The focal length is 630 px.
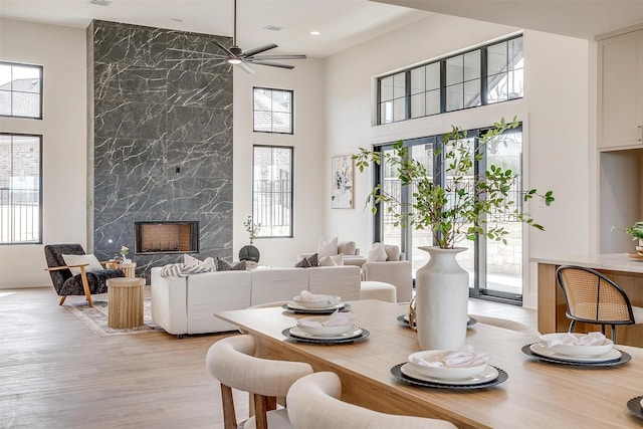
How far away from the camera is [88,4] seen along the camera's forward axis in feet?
30.1

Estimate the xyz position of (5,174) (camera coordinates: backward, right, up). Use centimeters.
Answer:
(-999, -499, 63)

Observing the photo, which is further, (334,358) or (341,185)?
(341,185)

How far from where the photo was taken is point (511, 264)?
8.23 m

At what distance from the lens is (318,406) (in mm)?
1456

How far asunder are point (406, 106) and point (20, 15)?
615 centimetres

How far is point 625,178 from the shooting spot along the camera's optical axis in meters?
5.55

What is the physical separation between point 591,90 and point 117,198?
7.32 metres

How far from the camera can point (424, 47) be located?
9.60 meters

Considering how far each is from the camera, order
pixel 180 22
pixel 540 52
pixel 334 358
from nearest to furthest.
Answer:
pixel 334 358 < pixel 540 52 < pixel 180 22

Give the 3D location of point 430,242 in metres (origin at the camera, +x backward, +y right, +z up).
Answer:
(-9.59, 1.65, -0.43)

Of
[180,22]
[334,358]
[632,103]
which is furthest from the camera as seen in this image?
[180,22]

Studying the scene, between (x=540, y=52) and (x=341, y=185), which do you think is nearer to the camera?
(x=540, y=52)

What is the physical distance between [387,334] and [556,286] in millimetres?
2576

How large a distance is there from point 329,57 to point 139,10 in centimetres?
392

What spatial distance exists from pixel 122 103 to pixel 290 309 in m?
8.30

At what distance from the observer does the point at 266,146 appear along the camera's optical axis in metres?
11.8

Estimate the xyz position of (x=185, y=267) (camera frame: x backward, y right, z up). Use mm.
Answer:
(-6012, -1293, -506)

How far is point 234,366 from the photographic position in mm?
1862

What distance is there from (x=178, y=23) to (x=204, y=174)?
2501 millimetres

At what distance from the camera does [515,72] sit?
26.7 ft

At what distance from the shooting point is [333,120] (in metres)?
12.0
